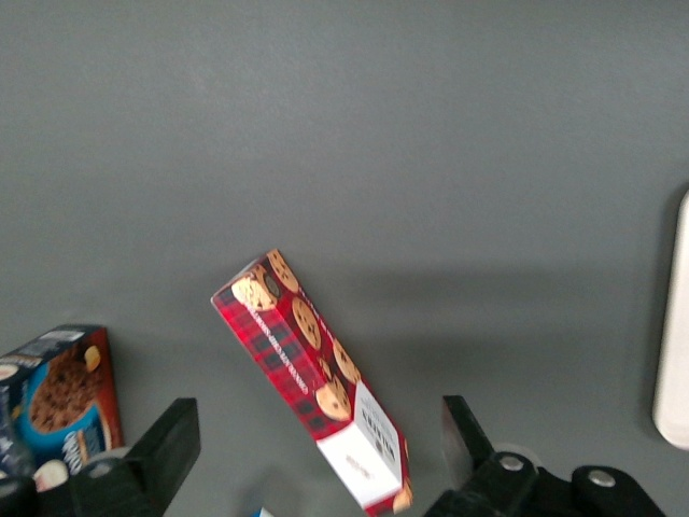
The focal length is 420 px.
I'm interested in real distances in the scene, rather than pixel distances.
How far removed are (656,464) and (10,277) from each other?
66.9 centimetres

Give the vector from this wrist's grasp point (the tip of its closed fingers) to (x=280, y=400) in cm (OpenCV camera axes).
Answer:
(-5.6, 8.5, 25.8)

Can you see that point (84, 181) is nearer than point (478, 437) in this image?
No

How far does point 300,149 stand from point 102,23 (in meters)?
0.194

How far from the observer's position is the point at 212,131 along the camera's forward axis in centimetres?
36.5

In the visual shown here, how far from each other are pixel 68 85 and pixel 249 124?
0.159m

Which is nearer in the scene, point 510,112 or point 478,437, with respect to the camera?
point 478,437

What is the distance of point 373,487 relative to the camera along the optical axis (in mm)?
344

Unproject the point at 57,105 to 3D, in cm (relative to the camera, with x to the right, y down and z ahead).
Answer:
(-25.4, -13.9, 36.3)

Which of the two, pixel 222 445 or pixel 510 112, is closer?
pixel 510 112

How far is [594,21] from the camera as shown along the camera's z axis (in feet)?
1.116

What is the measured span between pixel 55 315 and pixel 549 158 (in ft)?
1.597

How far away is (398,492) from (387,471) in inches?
0.91

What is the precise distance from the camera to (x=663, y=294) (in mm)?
388

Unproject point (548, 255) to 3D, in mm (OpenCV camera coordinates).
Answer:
(185, -8, 383)

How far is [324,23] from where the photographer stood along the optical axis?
0.345 m

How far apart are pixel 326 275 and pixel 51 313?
27.4cm

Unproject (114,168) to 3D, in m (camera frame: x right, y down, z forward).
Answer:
(-0.210, -0.086, 0.374)

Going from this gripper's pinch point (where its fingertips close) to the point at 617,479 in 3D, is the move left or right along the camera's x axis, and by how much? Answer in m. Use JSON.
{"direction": "right", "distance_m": 0.072}

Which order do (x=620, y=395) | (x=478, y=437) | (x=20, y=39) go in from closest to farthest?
(x=478, y=437) < (x=20, y=39) < (x=620, y=395)

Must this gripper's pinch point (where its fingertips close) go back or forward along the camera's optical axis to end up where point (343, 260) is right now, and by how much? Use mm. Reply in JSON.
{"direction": "forward", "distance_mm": 224}

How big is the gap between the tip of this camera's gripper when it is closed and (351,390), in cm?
20.9

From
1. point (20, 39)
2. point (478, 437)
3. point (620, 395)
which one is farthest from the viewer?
point (620, 395)

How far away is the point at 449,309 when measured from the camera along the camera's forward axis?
0.396 m

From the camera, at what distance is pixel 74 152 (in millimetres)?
372

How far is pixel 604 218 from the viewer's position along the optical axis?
0.374 m

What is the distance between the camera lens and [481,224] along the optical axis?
378 millimetres
